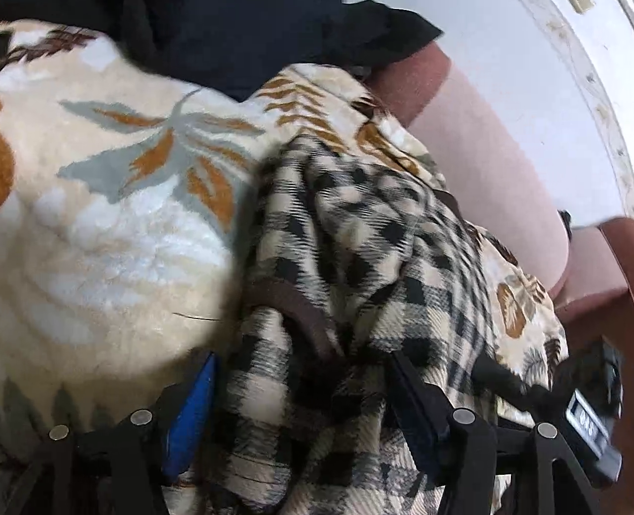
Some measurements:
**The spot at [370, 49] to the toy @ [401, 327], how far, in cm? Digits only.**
no toy in view

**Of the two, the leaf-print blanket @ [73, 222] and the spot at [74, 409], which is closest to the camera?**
spot at [74, 409]

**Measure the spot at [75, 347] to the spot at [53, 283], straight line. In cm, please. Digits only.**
2.9

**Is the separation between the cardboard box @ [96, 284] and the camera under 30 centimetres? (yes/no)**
not found

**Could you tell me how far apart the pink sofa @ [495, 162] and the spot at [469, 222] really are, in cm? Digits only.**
14.1

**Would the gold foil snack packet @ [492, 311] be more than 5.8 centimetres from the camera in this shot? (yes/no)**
no gold foil snack packet in this image

